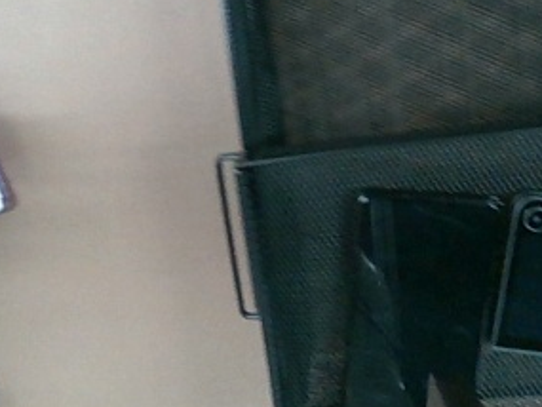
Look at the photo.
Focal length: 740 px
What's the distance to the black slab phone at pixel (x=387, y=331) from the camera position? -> 38.8 centimeters
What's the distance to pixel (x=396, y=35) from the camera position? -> 47.2 centimeters
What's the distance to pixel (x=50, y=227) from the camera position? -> 53.8 centimeters
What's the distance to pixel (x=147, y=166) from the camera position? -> 51.6 centimeters
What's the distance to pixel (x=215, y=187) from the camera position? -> 51.6 centimeters
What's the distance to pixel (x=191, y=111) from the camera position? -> 50.1 centimeters
